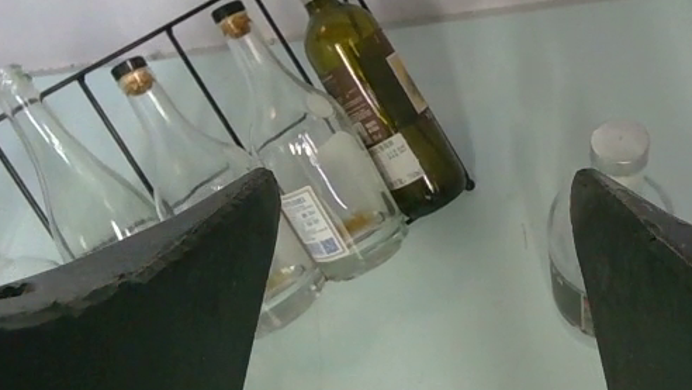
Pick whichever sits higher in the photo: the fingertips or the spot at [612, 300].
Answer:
In the photo, the fingertips appear higher than the spot at [612, 300].
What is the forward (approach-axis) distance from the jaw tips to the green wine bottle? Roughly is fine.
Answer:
It's 30 cm.
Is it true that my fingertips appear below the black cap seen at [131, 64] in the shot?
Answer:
Yes.
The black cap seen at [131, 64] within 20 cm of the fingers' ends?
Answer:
no
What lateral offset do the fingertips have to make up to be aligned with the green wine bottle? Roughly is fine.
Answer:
6 cm left, more or less.
